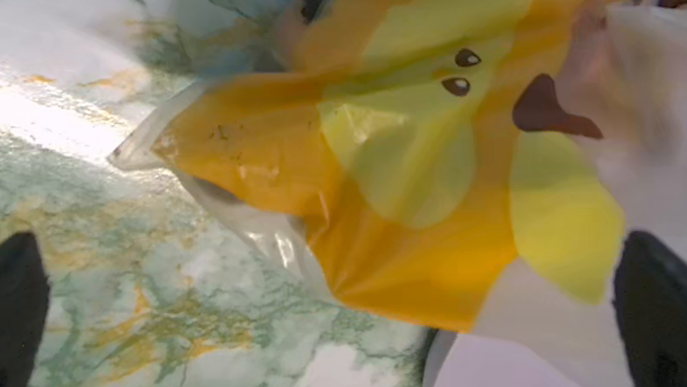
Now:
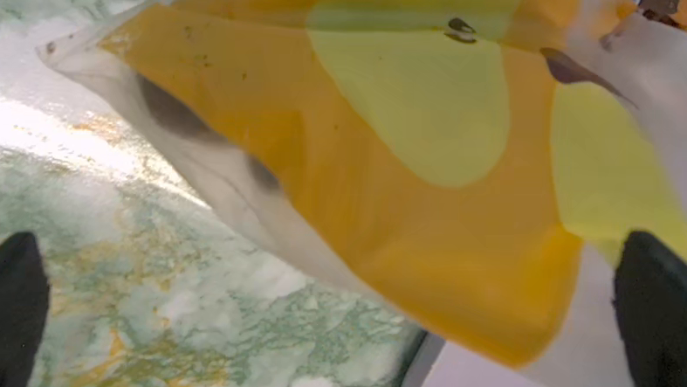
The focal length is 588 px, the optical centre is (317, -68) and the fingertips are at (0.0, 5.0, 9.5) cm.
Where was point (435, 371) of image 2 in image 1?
[458, 345]
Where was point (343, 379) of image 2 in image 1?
[368, 347]
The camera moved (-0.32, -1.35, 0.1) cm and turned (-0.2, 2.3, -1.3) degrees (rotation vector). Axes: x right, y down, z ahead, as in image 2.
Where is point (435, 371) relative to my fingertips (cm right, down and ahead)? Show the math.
Match in image 1: (458, 345)
Lens distortion: small
With the camera's turn undone = (458, 345) rotated by (0.2, -2.3, 1.3) degrees = (424, 341)
Parallax in y = 341 - 371 = -30 px
Pixels from centre = 341 - (-68) = 409 px
Depth = (focal length * move down - pixels from centre * move ahead) / parallax = (588 * (-1.35) - 409 * 0.1) / (-30) = (-793.8 - 40.9) / (-30) = -834.7 / (-30) = 27.8 cm
Right of the camera: about 5.5 cm
Down from the camera: about 19.5 cm
Offset = (right, down, depth) - fingertips = (5.5, 19.5, 27.8) - (0.0, 5.0, 9.5) = (5.5, 14.5, 18.3) cm
Between the fingers? no
